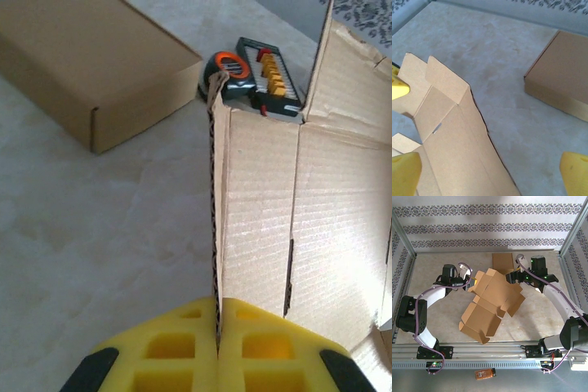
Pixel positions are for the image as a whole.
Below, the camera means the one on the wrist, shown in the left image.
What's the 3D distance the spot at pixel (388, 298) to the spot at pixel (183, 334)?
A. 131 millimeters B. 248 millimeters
B. 248 millimeters
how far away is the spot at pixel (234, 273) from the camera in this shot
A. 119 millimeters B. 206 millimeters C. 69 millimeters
A. 119 millimeters
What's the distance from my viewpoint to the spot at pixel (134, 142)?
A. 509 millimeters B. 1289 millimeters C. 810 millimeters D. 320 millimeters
D. 320 millimeters
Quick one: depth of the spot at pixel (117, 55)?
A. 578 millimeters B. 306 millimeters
B. 306 millimeters
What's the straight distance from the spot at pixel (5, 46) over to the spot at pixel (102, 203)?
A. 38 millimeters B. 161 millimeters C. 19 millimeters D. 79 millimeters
B. 161 millimeters
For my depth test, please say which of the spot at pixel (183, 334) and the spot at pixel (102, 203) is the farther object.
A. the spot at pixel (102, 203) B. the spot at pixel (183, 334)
A. the spot at pixel (102, 203)
